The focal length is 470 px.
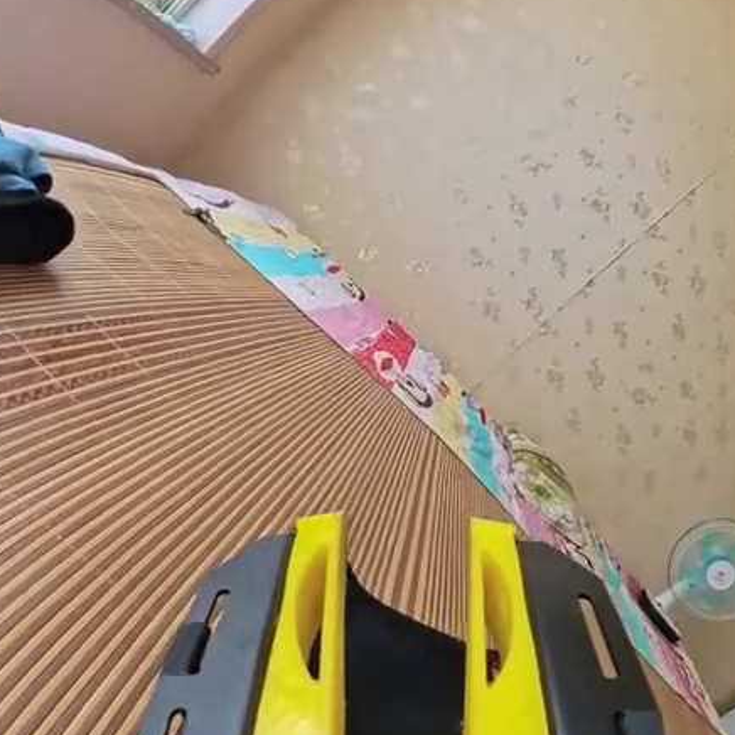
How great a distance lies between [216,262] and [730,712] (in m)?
2.645

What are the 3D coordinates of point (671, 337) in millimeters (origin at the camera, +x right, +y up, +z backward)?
(1009, 163, -1439)

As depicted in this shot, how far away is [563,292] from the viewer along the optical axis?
1.505 metres

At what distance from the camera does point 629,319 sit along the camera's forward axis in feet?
4.812

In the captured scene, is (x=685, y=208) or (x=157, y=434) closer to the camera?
(x=157, y=434)

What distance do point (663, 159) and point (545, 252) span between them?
54.8cm

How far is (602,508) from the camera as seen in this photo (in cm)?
152.1

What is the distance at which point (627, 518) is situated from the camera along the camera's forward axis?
1.504m

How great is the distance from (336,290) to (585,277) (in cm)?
80.8

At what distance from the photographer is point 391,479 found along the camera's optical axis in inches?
21.58

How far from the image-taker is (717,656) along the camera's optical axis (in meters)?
1.437

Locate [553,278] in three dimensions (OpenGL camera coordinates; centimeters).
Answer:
(58.9, 31.4, -150.9)

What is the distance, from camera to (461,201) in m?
1.549

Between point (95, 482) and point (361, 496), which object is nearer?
point (95, 482)

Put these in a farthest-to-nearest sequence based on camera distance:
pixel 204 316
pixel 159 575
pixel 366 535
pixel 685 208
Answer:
pixel 685 208 > pixel 204 316 > pixel 366 535 > pixel 159 575

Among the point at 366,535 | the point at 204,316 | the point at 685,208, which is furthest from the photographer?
the point at 685,208

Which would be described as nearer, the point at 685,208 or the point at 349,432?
the point at 349,432

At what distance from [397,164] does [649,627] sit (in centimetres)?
167.6

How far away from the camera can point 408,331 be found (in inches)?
63.38

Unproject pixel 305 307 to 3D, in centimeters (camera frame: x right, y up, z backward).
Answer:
(-11.5, 11.5, -91.6)

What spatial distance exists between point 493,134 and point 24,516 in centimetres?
166.6

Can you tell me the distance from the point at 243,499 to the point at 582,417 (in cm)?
145.0

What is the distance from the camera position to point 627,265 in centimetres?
145.4
